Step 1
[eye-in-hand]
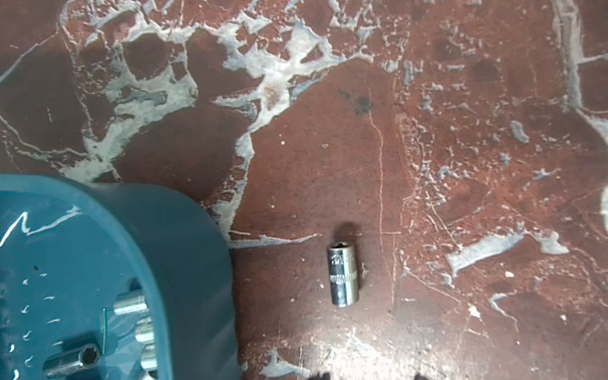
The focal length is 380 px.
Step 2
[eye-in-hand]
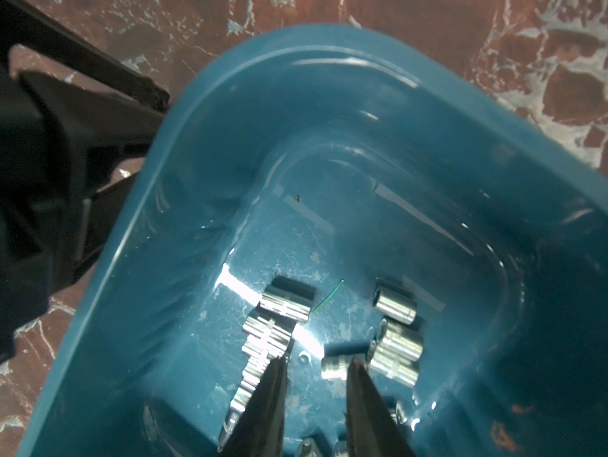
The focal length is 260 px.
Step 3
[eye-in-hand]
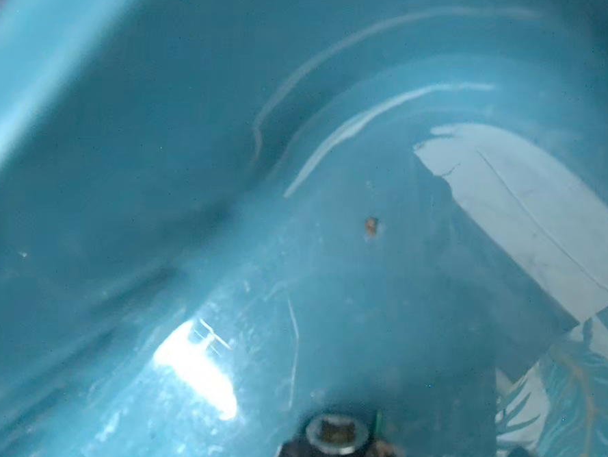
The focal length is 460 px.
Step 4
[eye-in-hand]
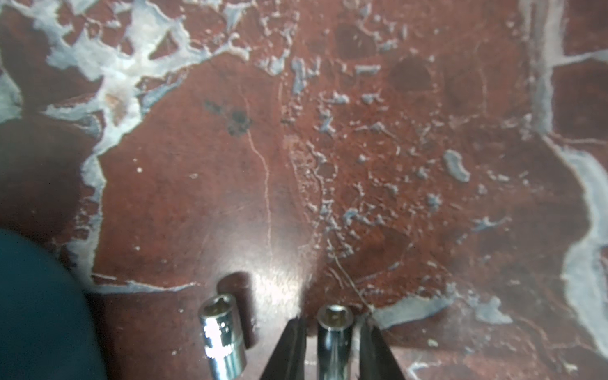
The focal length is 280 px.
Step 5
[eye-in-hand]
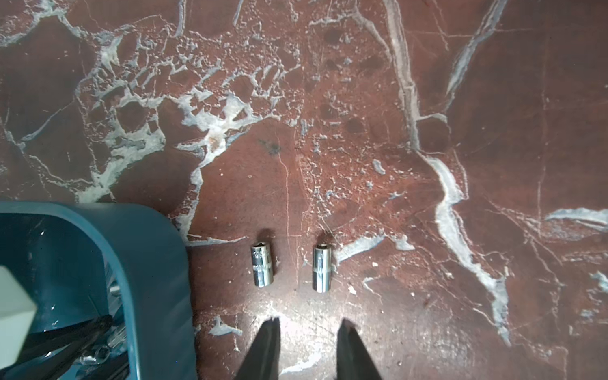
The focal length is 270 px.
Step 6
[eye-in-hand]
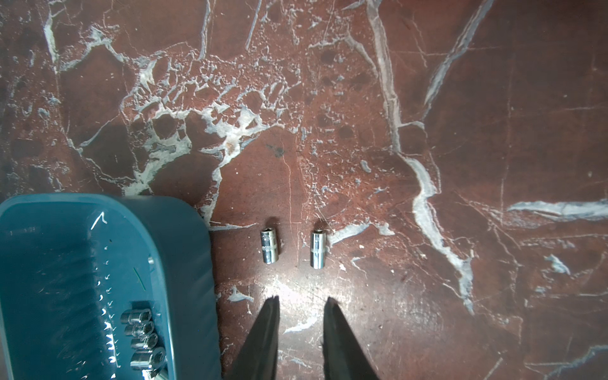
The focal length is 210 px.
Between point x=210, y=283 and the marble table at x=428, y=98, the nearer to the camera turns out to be the marble table at x=428, y=98.
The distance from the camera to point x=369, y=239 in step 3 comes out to 89 mm.
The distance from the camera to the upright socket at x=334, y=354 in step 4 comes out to 90 mm.
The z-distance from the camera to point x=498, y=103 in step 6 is 136 mm.
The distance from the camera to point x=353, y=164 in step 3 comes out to 87 mm.
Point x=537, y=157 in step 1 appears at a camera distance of 146 mm.
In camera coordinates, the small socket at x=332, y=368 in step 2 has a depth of 135 mm.
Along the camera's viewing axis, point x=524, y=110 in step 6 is 134 mm out.
